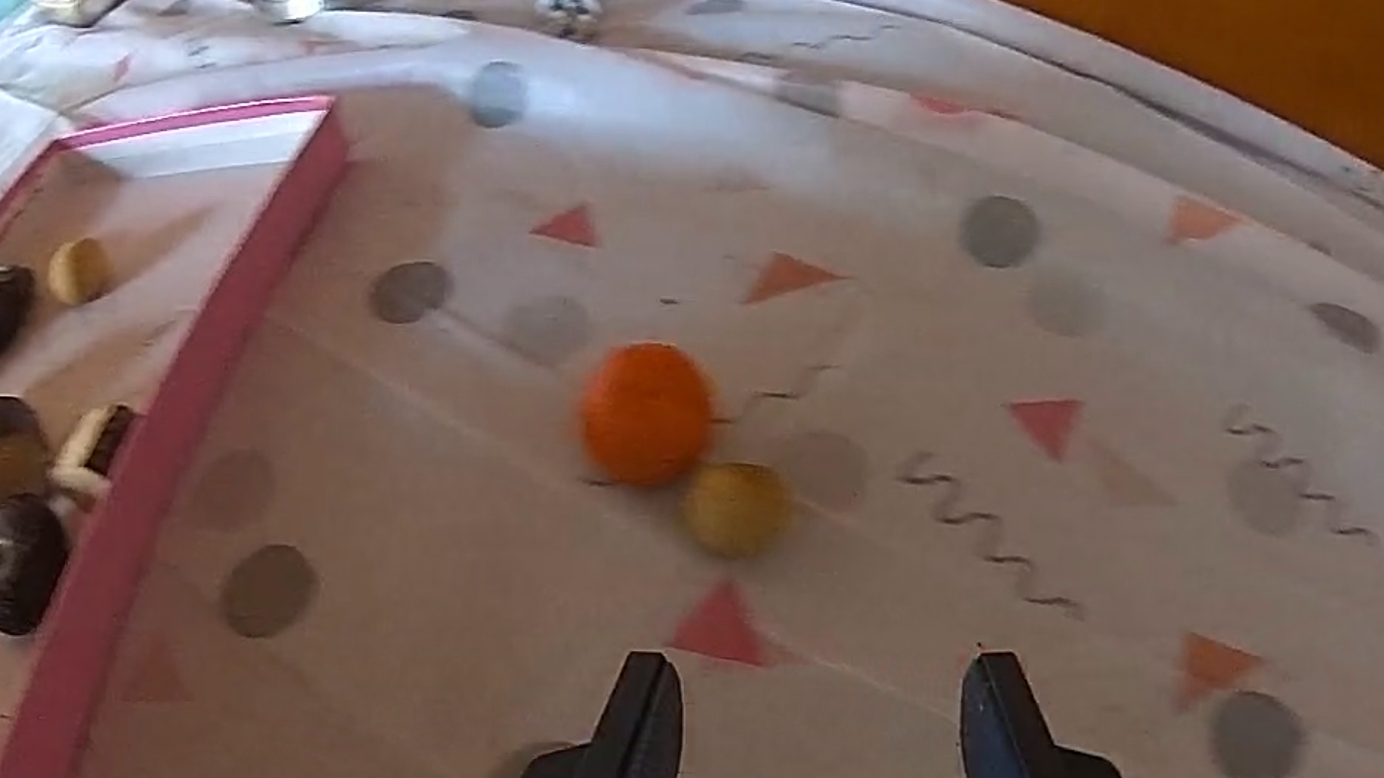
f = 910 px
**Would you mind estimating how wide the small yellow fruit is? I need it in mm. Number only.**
31

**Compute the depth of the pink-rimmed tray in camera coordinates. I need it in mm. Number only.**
291

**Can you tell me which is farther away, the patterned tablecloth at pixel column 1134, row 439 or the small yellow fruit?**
patterned tablecloth

